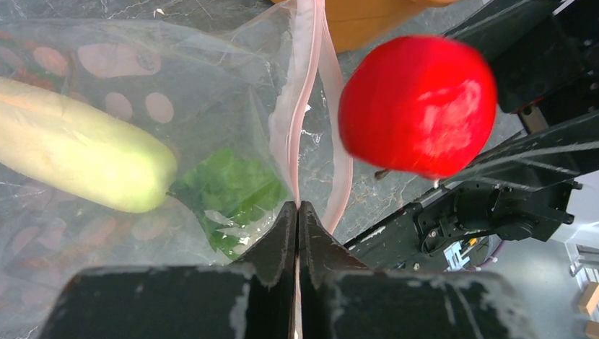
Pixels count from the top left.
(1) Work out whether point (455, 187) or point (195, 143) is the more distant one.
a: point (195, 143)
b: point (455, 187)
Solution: b: point (455, 187)
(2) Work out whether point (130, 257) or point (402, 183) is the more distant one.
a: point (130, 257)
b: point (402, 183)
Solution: b: point (402, 183)
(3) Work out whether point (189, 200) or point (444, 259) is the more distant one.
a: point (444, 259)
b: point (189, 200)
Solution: a: point (444, 259)
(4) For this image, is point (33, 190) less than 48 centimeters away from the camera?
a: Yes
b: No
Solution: a: Yes
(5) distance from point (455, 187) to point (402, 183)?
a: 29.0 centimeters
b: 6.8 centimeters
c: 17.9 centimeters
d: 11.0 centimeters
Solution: d: 11.0 centimeters
